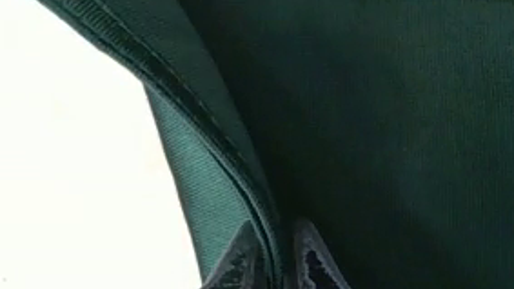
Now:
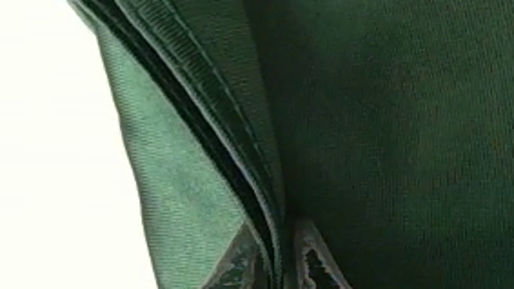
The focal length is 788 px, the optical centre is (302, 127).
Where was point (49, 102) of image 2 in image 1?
[75, 161]
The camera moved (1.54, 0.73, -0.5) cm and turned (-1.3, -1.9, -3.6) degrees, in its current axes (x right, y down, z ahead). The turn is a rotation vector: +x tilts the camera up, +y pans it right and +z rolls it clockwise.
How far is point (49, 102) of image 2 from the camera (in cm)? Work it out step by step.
Same point in image 1: (75, 161)
Lens distortion: small
With the camera's turn undone = (75, 161) rotated by (1.3, 1.9, 3.6) degrees = (102, 130)
Shift in x = 102 − 49 = 53 px
Pixels from centre = 102 − 302 = -200 px
Depth = (focal length × move right − pixels from centre × move ahead) ÷ shift = (788 × 1.54 − (-200) × (-0.5)) ÷ 53 = (1213.52 − 100) ÷ 53 = 1113.52 ÷ 53 = 21.0 cm
